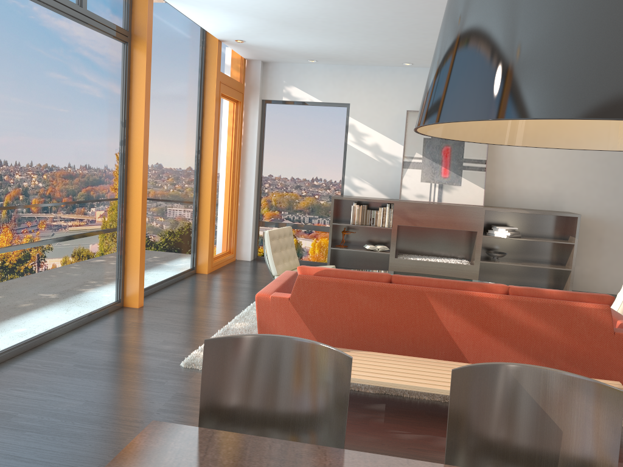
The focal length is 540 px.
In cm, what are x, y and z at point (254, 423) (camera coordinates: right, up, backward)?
(-19, -64, -178)

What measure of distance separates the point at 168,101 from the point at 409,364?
170 inches

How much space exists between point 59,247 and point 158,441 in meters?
3.37

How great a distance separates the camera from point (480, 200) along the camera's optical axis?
776cm

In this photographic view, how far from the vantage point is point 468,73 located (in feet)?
2.41

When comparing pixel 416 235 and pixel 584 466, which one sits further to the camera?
pixel 416 235

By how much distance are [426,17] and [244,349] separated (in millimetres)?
4739

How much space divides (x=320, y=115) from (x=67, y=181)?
4.73 metres

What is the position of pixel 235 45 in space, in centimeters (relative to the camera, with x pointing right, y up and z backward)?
(-105, 252, -743)

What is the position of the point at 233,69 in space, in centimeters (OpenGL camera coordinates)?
(-117, 239, -810)

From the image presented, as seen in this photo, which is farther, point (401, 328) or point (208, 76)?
point (208, 76)

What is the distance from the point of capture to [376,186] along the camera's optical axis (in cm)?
835

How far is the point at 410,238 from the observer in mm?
7675

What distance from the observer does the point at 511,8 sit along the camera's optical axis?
693 millimetres

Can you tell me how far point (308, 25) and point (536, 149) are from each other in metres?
3.94

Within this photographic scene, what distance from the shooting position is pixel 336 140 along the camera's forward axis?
846cm

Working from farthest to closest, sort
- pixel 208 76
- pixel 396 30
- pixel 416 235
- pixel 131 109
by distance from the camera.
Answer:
pixel 416 235 > pixel 208 76 > pixel 396 30 > pixel 131 109

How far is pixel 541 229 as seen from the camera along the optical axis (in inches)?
309

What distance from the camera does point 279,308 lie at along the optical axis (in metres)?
3.78

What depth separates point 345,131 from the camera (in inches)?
330

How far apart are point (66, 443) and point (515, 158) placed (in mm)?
7021

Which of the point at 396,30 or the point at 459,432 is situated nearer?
the point at 459,432

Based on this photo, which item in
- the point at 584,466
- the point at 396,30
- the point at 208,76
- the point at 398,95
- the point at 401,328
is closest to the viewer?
the point at 584,466
